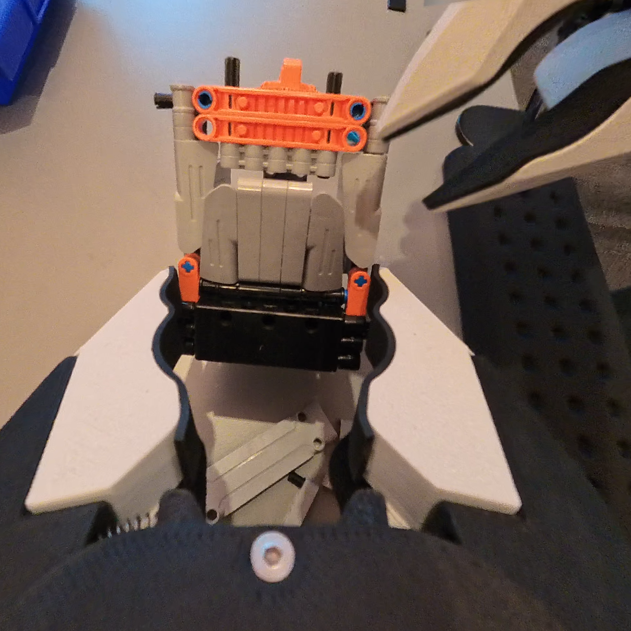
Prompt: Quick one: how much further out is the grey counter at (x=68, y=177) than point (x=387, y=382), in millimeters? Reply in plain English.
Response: About 149 millimetres.

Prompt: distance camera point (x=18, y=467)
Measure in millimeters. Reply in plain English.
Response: Depth: 59 millimetres.

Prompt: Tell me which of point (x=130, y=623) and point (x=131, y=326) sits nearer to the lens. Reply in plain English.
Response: point (x=130, y=623)

